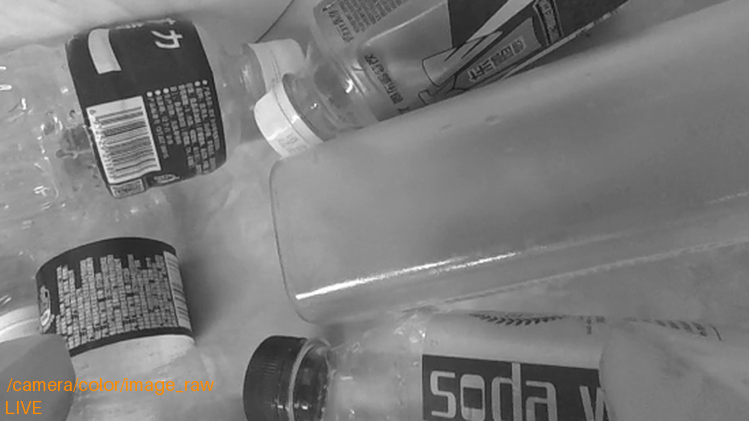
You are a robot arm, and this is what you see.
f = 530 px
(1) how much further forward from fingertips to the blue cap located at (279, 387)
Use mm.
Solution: 50 mm
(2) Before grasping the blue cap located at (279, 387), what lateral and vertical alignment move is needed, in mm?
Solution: left 16 mm, down 66 mm
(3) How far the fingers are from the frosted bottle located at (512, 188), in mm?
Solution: 71 mm
